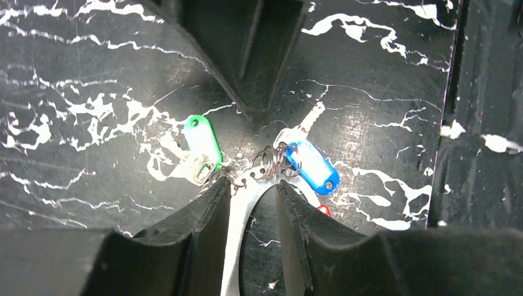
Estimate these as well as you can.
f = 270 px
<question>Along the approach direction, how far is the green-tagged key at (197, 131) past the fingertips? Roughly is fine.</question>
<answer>7 centimeters.</answer>
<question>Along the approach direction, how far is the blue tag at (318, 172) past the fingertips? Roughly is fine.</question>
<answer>3 centimeters.</answer>
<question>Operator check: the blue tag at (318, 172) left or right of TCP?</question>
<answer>Right.</answer>
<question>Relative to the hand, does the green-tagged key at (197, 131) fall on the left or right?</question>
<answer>Left.</answer>
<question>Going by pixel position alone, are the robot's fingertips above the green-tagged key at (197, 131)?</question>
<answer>No.</answer>
